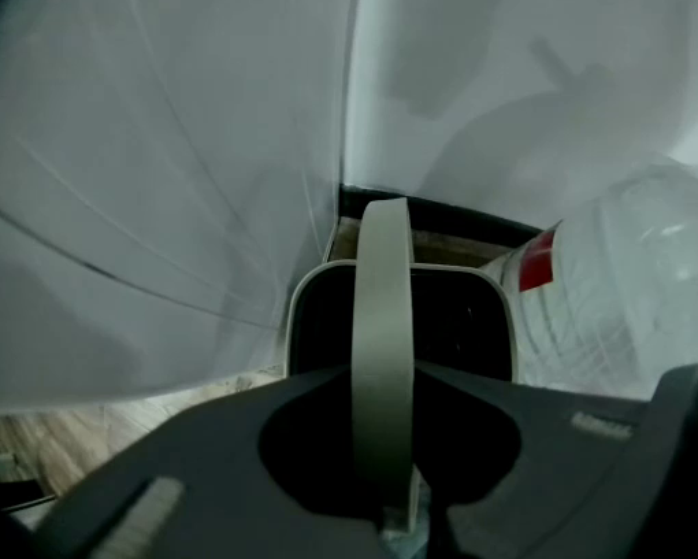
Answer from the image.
Q: Can you tell how far pixel (487, 129) is from the camera (cm)?
A: 18.3
Q: I need to know: is pixel (567, 313) over 6 cm from the camera? (yes/no)
A: Yes
Q: how far away is pixel (437, 151) from the camera in this shot
[cm]
A: 23.7
Q: For this image, is pixel (375, 102) less than 40 cm away from the camera? (yes/no)
A: Yes
Q: What's the distance from my viewpoint to pixel (493, 115) (cm)?
A: 16.4
Q: Estimate the distance from the camera to pixel (437, 85). [cm]
A: 15.4
Q: Find the distance between pixel (314, 244) and the camera. [cm]
A: 25.7
